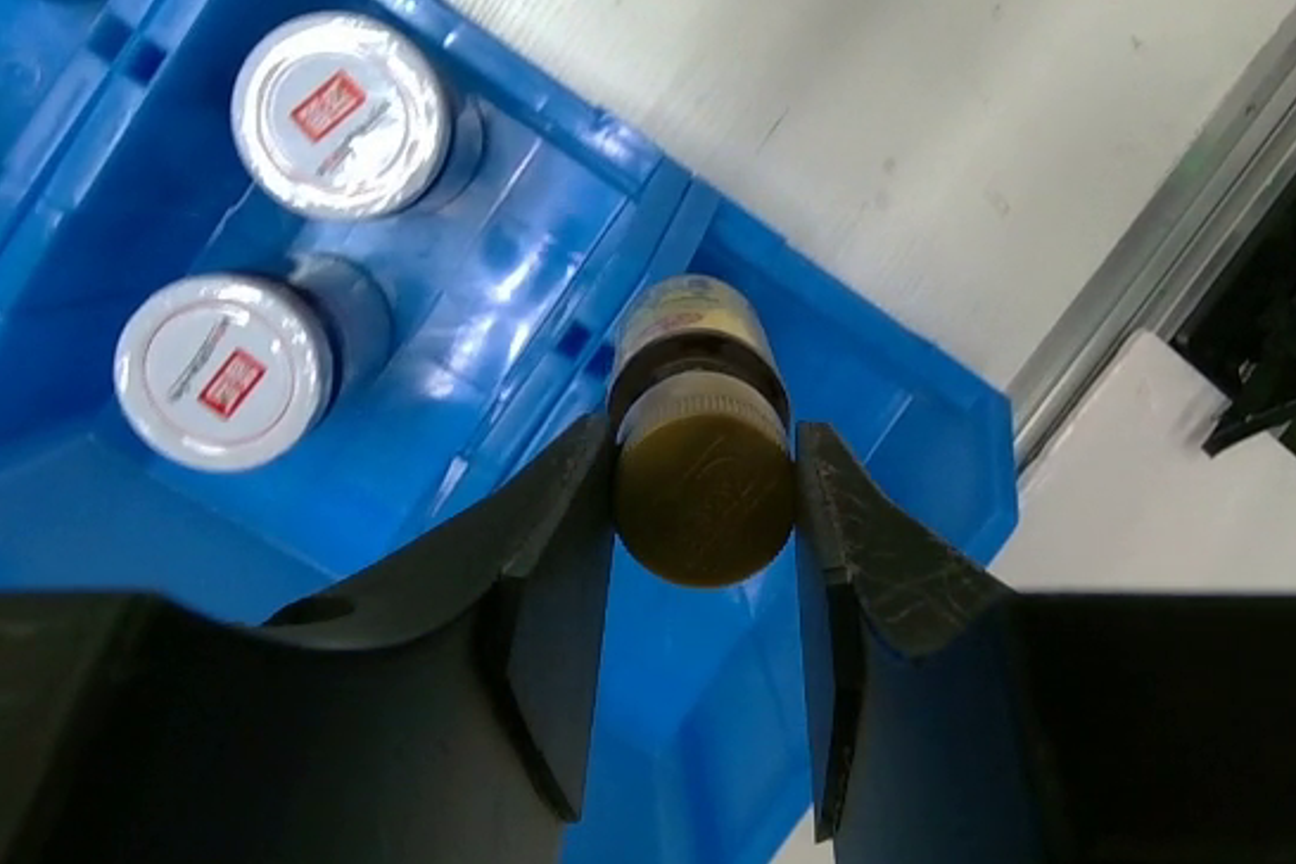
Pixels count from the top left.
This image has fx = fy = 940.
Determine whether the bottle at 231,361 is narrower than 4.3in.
yes
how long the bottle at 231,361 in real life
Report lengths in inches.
3.7in
